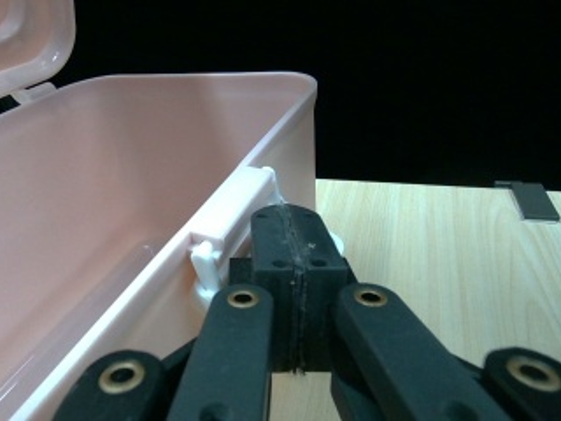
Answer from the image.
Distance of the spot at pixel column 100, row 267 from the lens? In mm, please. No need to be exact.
258 millimetres
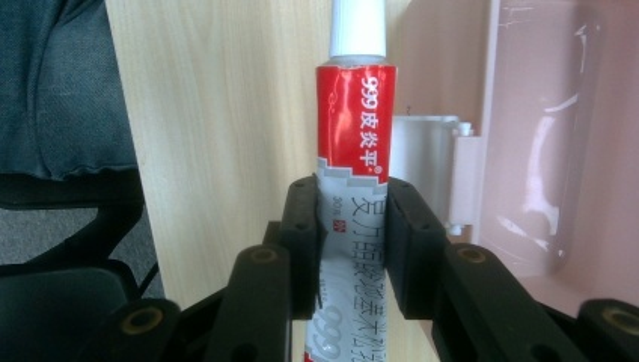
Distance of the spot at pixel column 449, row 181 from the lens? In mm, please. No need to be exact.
120 millimetres
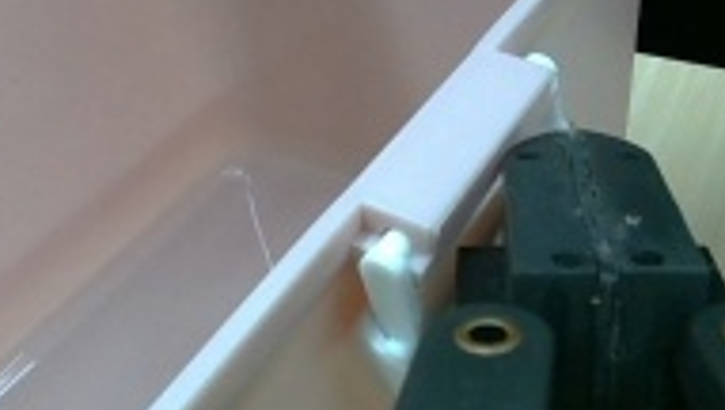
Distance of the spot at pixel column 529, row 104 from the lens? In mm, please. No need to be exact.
89 millimetres
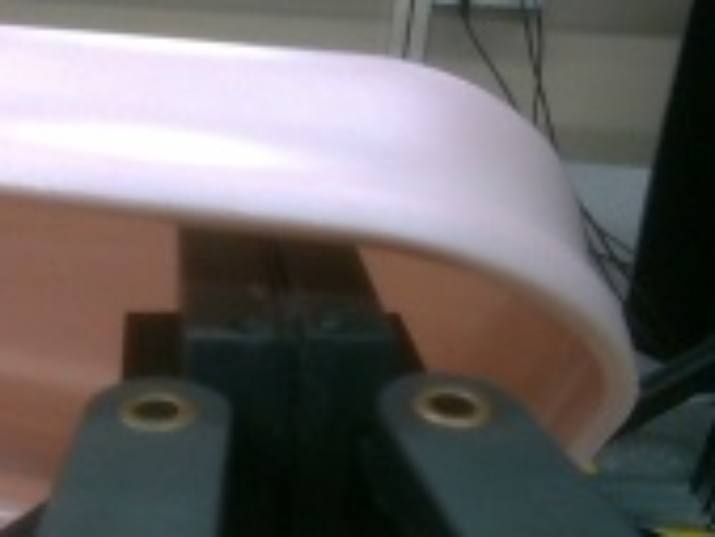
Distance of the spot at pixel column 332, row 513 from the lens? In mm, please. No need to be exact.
84 millimetres
